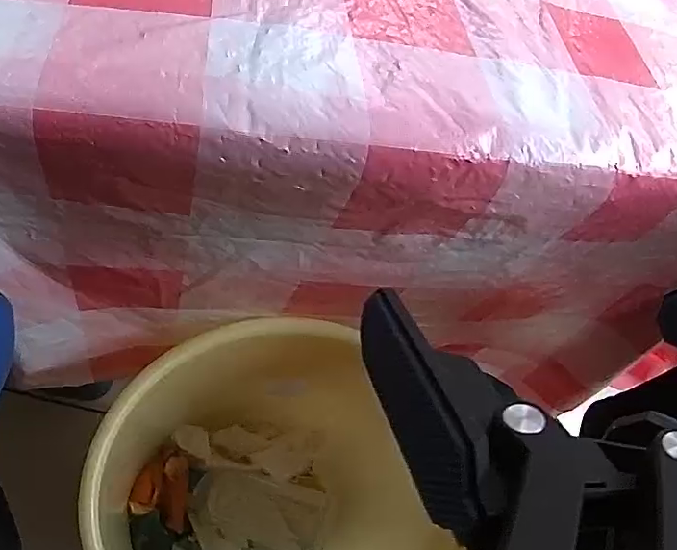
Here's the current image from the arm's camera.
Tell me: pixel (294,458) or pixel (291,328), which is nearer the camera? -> pixel (291,328)
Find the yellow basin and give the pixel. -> (265,521)
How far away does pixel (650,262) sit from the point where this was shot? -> 11.9 inches
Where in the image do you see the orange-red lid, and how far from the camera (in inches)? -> no orange-red lid in view
